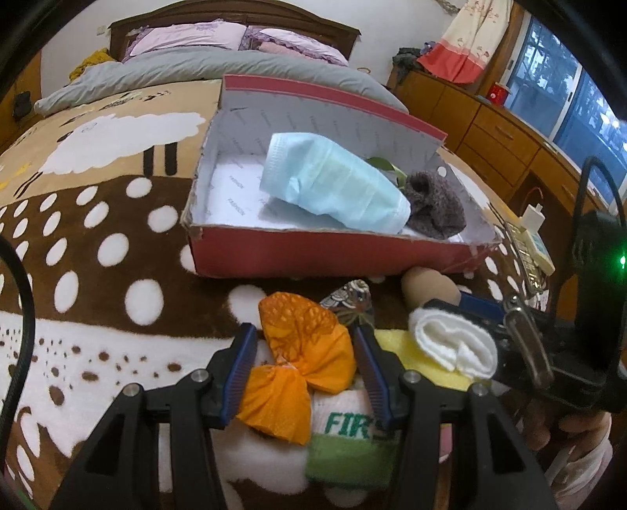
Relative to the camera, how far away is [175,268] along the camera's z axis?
0.139 meters

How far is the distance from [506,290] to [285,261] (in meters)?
0.280

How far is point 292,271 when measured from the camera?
5.95 inches

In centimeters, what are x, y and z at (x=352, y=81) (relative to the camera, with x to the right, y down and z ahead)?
(20.0, -76.5, 74.8)

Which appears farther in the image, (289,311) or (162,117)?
(162,117)

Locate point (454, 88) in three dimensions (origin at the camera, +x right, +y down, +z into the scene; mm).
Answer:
(1084, -1287, 1093)

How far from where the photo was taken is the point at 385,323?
0.508 ft

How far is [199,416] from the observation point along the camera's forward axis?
55 millimetres

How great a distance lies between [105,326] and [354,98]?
28.8 centimetres

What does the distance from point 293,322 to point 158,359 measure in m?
0.075

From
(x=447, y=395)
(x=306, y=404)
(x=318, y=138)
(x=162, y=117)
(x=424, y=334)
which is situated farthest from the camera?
(x=162, y=117)

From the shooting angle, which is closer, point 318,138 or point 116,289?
point 116,289

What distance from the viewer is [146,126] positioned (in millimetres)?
265

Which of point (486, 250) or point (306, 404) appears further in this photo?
point (486, 250)

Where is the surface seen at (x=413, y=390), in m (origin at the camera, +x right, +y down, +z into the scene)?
(0.035, 0.039, 0.064)

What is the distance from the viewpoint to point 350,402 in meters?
0.096

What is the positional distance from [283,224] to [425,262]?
0.117 meters

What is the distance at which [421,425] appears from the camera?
0.049m

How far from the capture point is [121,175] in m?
0.178

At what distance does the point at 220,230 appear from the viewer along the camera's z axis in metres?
0.111

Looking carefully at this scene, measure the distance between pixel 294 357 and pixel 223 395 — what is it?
0.131 feet

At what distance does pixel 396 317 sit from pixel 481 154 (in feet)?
5.235

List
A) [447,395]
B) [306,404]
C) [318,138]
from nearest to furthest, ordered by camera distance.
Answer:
[447,395] < [306,404] < [318,138]
